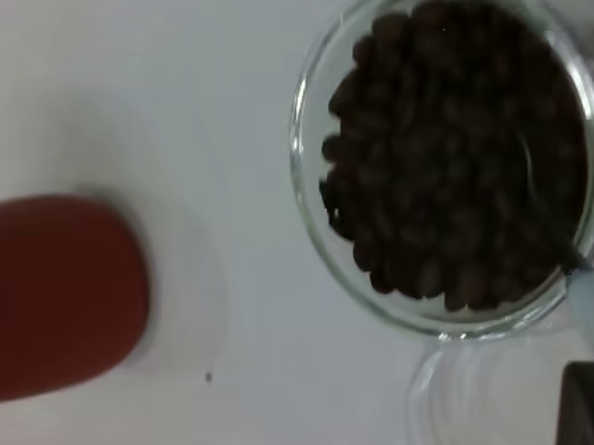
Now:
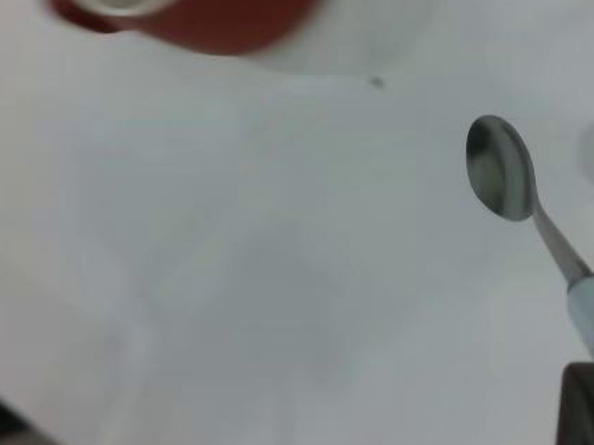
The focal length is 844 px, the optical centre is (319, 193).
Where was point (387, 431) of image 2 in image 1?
out of view
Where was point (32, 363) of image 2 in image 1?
out of view
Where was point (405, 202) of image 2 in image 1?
out of view
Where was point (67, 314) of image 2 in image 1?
out of view
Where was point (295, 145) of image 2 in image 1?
[175, 439]
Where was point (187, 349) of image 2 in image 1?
out of view
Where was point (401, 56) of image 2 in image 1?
[225, 351]
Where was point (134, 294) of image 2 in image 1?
out of view
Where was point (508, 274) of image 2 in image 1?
out of view
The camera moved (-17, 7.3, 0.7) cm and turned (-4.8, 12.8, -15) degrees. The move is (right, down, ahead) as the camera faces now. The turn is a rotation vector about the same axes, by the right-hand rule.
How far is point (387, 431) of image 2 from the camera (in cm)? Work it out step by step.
In image 1: out of view, so can't triangulate
Depth ≈ 35.7 cm
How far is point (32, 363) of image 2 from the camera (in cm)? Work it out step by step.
In image 1: out of view, so can't triangulate
Depth ≈ 46.7 cm
